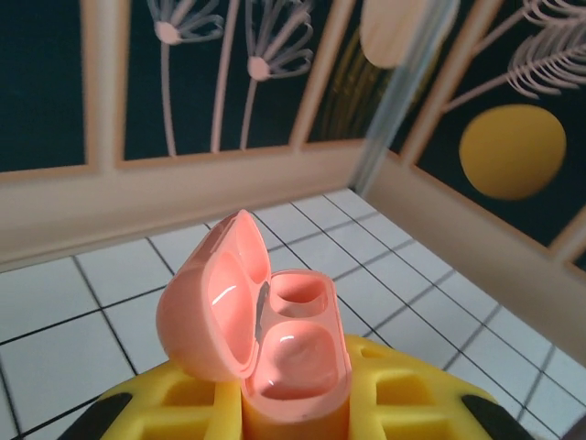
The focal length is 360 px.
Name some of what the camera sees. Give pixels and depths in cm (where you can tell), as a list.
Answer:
- lid (214, 307)
- pink charging case (293, 353): 7.8 cm

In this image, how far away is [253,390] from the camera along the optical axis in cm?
6.7

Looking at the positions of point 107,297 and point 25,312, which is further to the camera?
point 107,297

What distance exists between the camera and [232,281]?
8.2 cm

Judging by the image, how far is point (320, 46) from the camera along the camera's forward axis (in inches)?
23.06

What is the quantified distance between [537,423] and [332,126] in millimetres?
581

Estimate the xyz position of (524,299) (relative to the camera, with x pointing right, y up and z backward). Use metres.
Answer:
(0.458, -0.152, -0.705)

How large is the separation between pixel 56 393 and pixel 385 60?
741 millimetres

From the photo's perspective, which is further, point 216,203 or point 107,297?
point 216,203

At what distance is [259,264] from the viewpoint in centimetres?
10.5

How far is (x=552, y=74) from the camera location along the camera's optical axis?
61.1cm

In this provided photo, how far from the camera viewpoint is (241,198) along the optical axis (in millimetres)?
679

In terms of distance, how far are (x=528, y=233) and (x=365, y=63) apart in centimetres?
44.7

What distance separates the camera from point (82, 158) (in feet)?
1.443

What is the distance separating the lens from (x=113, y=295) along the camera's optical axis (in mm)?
441

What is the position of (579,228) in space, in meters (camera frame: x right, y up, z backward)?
(0.504, -0.012, -0.627)

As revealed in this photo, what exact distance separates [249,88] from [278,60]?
62 millimetres
